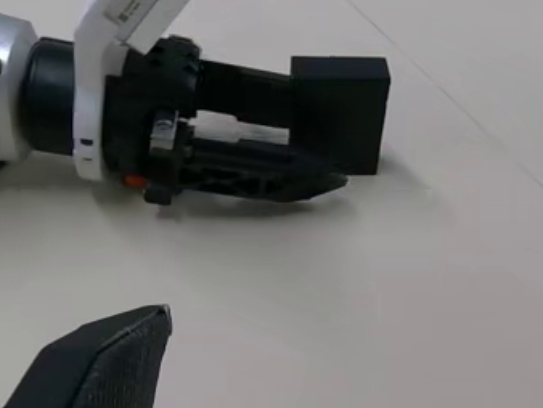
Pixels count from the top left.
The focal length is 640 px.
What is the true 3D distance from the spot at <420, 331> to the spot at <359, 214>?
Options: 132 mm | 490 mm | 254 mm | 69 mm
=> 69 mm
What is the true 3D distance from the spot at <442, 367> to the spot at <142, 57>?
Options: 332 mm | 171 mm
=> 171 mm
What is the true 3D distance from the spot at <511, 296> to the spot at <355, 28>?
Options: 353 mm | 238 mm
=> 238 mm
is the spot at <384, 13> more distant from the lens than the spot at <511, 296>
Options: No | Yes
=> Yes
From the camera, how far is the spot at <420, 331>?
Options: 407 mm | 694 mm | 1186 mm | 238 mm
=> 238 mm
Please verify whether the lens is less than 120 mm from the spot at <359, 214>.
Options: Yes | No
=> No
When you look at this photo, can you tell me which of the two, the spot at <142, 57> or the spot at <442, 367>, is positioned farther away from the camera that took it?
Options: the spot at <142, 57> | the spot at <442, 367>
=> the spot at <142, 57>
